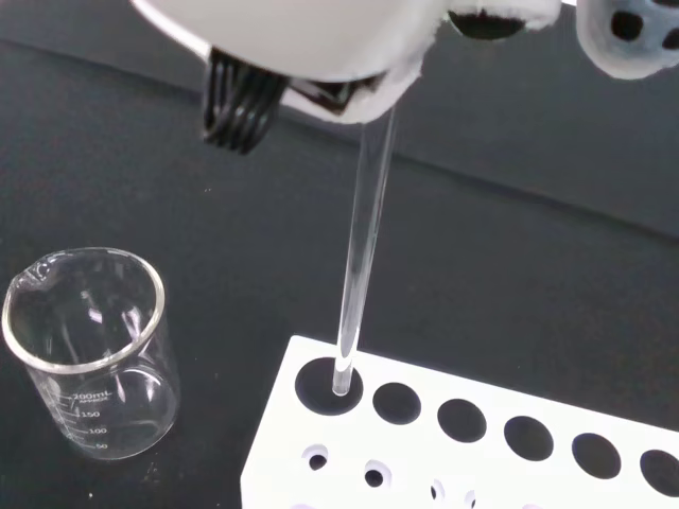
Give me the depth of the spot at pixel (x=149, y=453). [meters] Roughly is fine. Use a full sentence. The distance between the lens and the spot at pixel (x=149, y=453) is 0.35 meters.
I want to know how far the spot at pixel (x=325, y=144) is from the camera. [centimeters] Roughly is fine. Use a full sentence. Relative to the camera, the spot at pixel (x=325, y=144) sits at a depth of 53 centimeters.
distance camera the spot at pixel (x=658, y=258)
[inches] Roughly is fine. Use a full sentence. In this image, the depth of the spot at pixel (x=658, y=258) is roughly 19 inches.
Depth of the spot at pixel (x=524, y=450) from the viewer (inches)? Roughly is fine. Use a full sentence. The camera is separated from the spot at pixel (x=524, y=450) by 11 inches.
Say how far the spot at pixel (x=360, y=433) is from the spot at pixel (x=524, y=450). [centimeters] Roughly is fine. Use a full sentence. The real-world distance between the spot at pixel (x=360, y=433) and the spot at pixel (x=524, y=450) is approximately 8 centimeters.
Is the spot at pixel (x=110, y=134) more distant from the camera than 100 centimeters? No.
